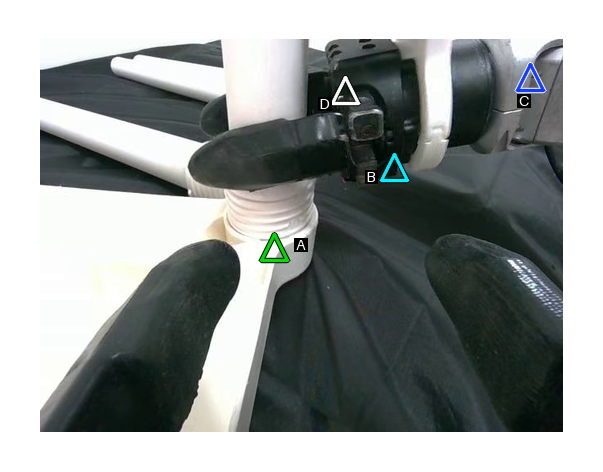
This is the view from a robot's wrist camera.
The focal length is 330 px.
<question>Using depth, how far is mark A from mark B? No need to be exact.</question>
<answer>It comes to 8 centimeters.</answer>
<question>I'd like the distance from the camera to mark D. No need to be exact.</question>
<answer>I'd say 14 centimeters.</answer>
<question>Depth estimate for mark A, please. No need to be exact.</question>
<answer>Estimated at 20 centimeters.</answer>
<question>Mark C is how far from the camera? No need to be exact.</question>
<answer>Approximately 13 centimeters.</answer>
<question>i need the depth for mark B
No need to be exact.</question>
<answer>The depth is 16 centimeters.</answer>
